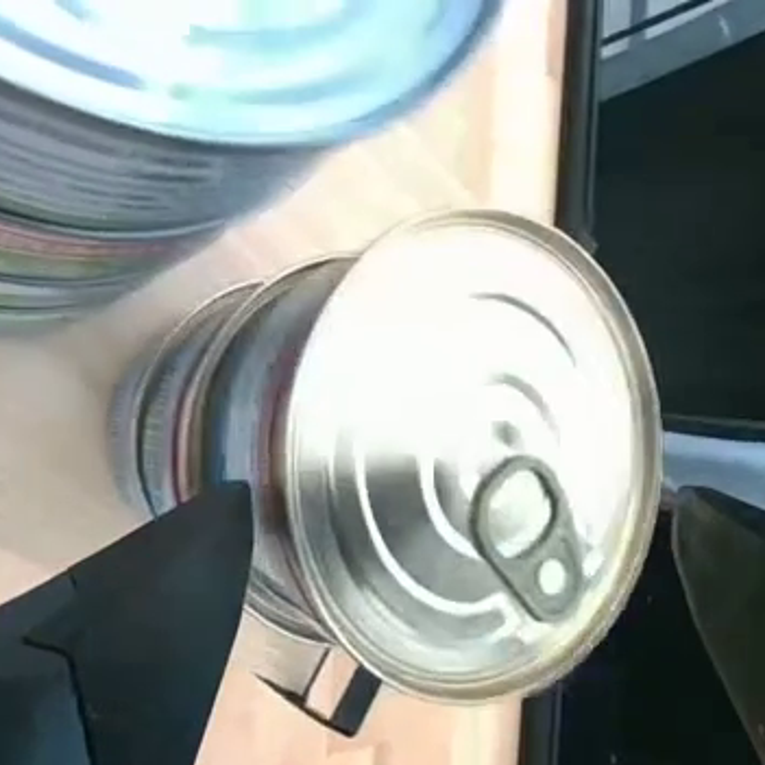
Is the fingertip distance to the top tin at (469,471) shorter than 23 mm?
yes
